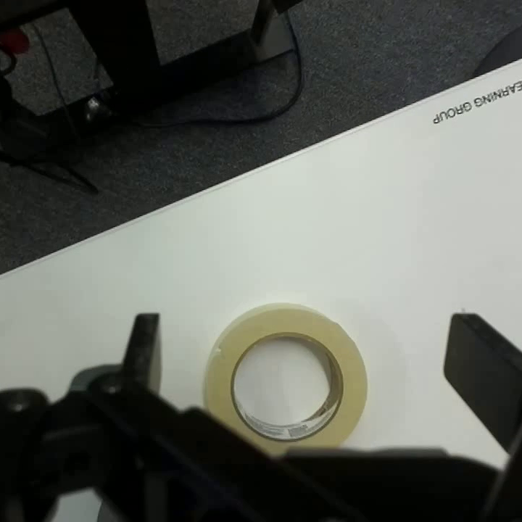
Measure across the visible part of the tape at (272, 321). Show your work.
Real size ≈ 12.0 cm
Edge pixels: (219, 336), (356, 422)
Apparent size = √((356 - 219)² + (422 - 336)²) = 162 px
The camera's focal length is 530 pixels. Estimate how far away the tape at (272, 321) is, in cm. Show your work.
Depth = focal length × real size / apparent size = 530 × 12.0 / 162 = 39.3 cm
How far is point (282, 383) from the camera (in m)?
0.41
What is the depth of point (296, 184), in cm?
40.2
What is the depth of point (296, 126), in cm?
114.3
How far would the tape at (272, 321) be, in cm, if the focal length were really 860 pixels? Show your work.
Depth = focal length × real size / apparent size = 860 × 12.0 / 162 = 63.7 cm
